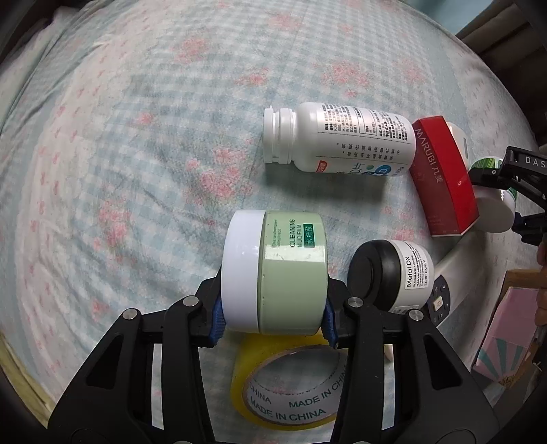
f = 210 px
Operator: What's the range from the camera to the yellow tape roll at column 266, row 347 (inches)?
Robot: 4.1 in
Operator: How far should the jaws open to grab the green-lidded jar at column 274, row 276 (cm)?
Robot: 4.4 cm
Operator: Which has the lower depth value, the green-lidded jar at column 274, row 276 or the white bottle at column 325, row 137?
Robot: the green-lidded jar
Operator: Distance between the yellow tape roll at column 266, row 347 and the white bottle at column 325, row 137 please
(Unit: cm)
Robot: 12.9 cm
